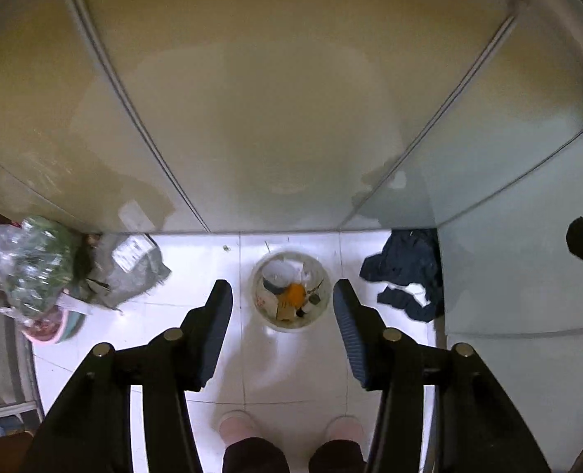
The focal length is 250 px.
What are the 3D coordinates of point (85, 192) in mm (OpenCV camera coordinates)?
(-365, -74, 336)

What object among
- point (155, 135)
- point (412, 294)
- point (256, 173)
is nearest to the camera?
point (155, 135)

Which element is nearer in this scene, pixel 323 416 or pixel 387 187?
pixel 387 187

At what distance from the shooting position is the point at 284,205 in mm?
492

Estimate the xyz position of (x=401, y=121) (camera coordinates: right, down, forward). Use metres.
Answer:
(0.126, -0.128, 0.247)

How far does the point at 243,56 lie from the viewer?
15.9cm

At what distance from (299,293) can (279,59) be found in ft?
1.56

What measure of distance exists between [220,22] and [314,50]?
7.6 centimetres

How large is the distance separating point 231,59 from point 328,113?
0.379ft

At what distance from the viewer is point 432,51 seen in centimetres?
14.5

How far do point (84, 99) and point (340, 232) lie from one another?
2.185ft

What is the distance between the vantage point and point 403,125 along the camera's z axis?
25.4cm

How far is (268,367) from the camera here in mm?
600

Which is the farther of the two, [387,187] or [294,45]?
[387,187]

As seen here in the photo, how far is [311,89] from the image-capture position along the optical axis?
7.98 inches

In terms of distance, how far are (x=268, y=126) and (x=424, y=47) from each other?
177mm

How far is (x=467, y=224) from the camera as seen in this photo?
1.819ft

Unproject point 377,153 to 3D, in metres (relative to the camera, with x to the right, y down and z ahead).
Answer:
(0.115, -0.110, 0.313)

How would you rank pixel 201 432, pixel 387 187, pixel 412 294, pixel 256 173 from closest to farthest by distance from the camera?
pixel 256 173
pixel 387 187
pixel 201 432
pixel 412 294

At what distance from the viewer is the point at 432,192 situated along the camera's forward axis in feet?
1.47

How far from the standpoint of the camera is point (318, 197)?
454 mm

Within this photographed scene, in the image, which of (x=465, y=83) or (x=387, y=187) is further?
(x=387, y=187)

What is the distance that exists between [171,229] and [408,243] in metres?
0.66
